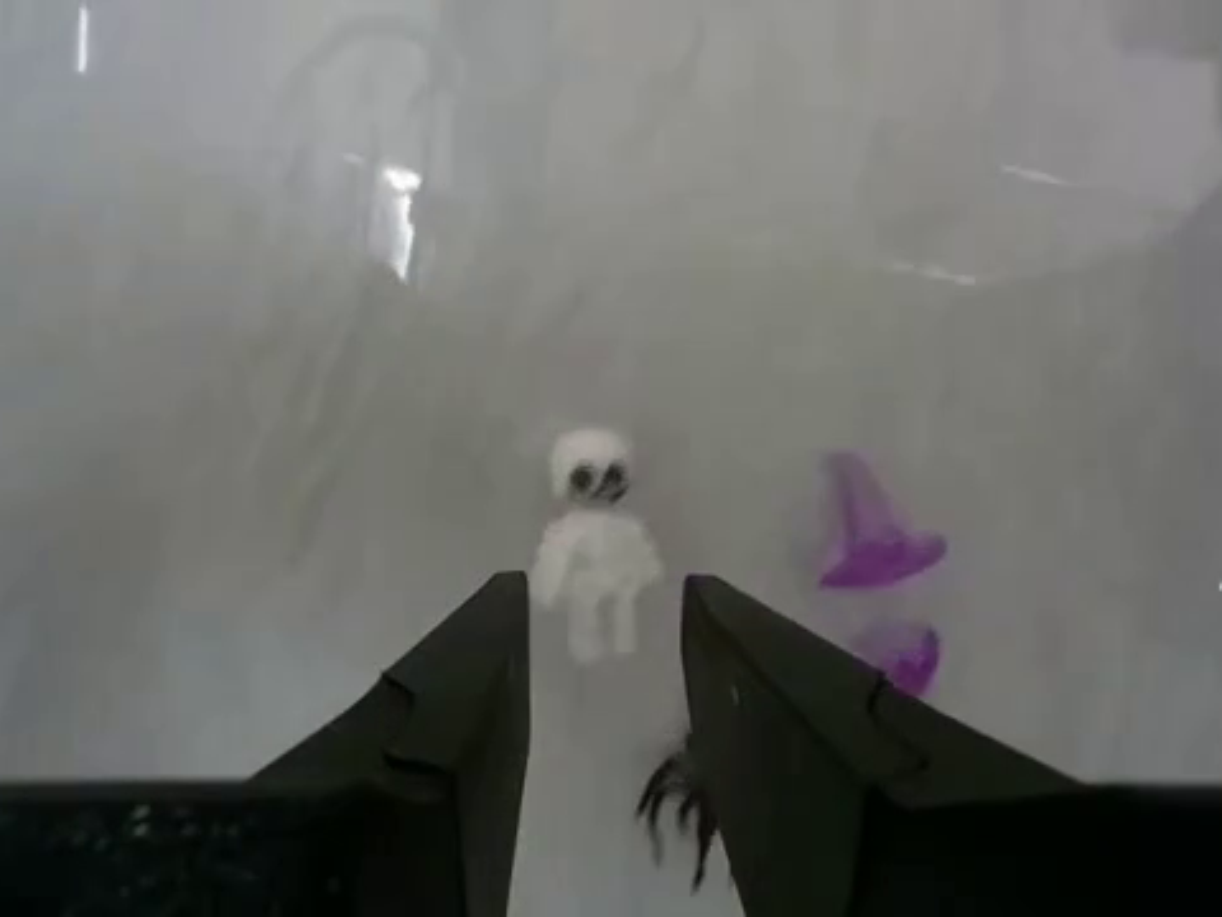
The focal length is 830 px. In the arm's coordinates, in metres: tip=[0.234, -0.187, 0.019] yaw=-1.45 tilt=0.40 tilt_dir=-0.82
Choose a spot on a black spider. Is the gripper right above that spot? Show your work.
Black spider: at (675, 780)
Going straight down, the gripper lands at: (553, 571)
Offset right in the image ≈ 0.022 m
Offset up in the image ≈ -0.039 m
Image right, in the arm's axes = (cos(yaw), sin(yaw)) = (cos(-1.45), sin(-1.45)) = (0.121, -0.993)
Image up, in the arm's axes = (-sin(yaw), cos(yaw)) = (0.993, 0.121)
Move = offset right × image right + offset up × image up = 0.022 × (0.121, -0.993) + (-0.039) × (0.993, 0.121) = (-0.036, -0.027) m
Goal = tip + move = (0.234, -0.187) + (-0.036, -0.027) = (0.198, -0.214) m
Distance to move = √((-0.036)² + (-0.027)²) = 0.045 m
Lined up (within 0.02 m)? 0.045 ≥ 0.02, so no
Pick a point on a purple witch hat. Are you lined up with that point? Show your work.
Purple witch hat: at (887, 551)
Going straight down, the gripper lands at: (553, 571)
Offset right in the image ≈ 0.064 m
Offset up in the image ≈ -0.001 m
Image right, in the arm's axes = (cos(yaw), sin(yaw)) = (cos(-1.45), sin(-1.45)) = (0.121, -0.993)
Image up, in the arm's axes = (-sin(yaw), cos(yaw)) = (0.993, 0.121)
Move = offset right × image right + offset up × image up = 0.064 × (0.121, -0.993) + (-0.001) × (0.993, 0.121) = (0.007, -0.064) m
Goal = tip + move = (0.234, -0.187) + (0.007, -0.064) = (0.241, -0.251) m
Distance to move = √(0.007² + (-0.064)²) = 0.064 m
Lined up (within 0.02 m)? 0.064 ≥ 0.02, so no
